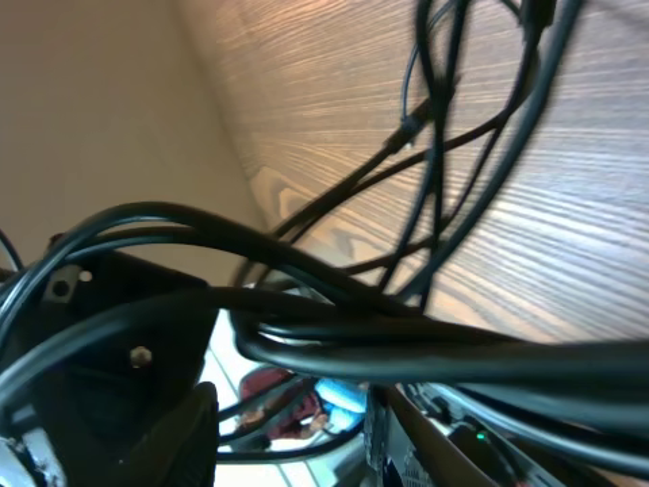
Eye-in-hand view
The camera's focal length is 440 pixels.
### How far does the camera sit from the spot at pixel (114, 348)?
0.137 m.

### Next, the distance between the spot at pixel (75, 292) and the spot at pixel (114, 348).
0.030 m.

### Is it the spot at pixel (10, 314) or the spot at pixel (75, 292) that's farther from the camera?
The spot at pixel (75, 292).

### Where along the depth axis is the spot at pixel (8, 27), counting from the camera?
0.568 m.

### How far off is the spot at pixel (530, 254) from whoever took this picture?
0.285 m.

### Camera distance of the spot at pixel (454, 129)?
0.283 m.

